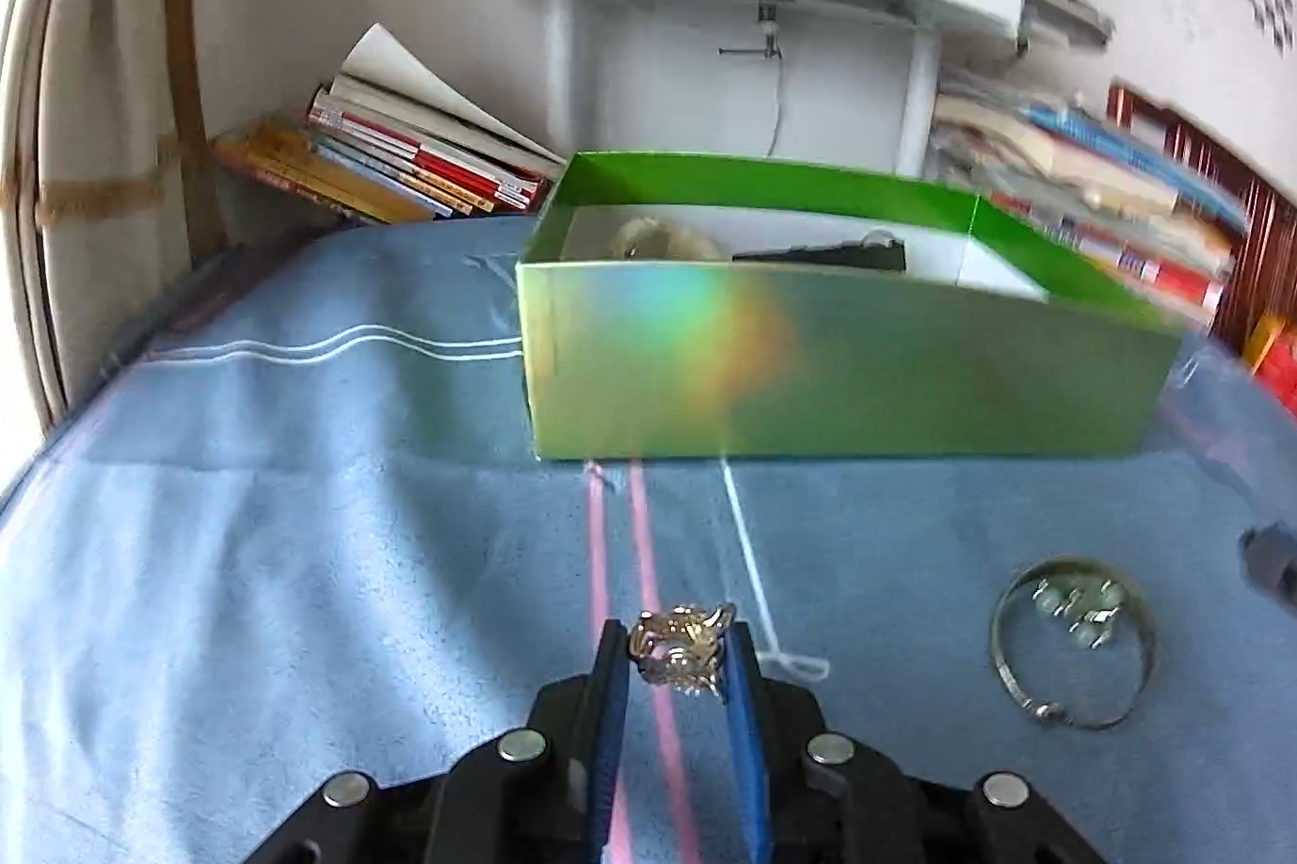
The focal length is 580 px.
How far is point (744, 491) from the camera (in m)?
0.20
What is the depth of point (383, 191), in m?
0.38
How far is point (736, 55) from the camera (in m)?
0.46
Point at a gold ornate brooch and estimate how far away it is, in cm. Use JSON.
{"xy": [682, 659], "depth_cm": 11.7}
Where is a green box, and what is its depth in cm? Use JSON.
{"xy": [822, 364], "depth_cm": 18.0}
